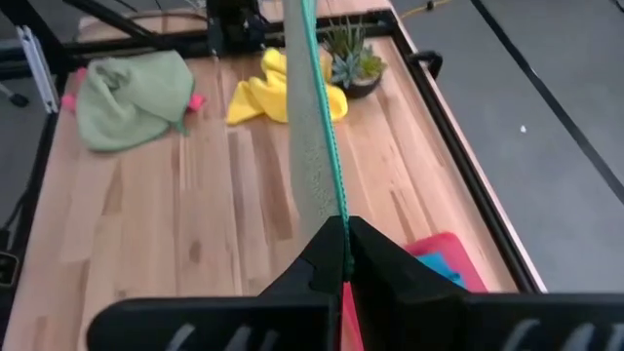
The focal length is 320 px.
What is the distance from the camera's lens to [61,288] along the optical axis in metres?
0.453

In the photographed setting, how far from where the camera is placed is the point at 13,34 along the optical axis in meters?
0.613

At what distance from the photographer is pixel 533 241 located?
57.00 inches

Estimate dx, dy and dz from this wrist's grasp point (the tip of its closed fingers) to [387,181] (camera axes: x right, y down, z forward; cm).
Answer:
(11.7, -0.9, 46.0)

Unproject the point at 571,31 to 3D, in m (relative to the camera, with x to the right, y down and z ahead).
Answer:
(1.787, -1.016, 2.190)

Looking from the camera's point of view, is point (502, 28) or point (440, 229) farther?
point (502, 28)

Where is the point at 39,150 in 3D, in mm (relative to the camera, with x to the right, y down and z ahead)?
(-504, -47, 566)

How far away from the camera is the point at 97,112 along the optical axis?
22.28 inches

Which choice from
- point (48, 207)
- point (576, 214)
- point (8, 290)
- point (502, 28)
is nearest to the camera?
point (8, 290)

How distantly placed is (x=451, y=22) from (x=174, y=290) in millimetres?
2461

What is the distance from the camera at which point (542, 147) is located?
67.01 inches

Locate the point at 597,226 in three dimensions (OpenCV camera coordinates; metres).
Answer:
(1.333, 0.239, 1.484)

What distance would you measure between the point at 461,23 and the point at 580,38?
807mm

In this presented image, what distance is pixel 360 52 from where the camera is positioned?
1.991ft

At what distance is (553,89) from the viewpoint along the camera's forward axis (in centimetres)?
190.2

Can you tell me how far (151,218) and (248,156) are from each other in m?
0.191

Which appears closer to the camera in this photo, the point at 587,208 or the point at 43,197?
the point at 43,197

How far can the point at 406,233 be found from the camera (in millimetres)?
522

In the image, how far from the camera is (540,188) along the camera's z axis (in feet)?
5.195

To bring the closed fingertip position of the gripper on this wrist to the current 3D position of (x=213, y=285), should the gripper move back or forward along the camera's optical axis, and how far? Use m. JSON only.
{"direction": "forward", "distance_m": 0.356}

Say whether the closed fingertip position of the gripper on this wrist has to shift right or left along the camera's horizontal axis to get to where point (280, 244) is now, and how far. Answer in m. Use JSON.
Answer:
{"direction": "left", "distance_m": 0.069}

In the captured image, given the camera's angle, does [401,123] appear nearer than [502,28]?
Yes

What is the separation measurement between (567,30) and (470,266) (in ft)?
8.503

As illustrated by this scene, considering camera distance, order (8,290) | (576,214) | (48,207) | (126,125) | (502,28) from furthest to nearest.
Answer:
(502,28), (576,214), (126,125), (48,207), (8,290)

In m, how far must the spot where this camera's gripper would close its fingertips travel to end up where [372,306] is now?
0.039

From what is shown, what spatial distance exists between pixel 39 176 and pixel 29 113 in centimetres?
15.9

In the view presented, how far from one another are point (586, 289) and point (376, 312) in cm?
177.6
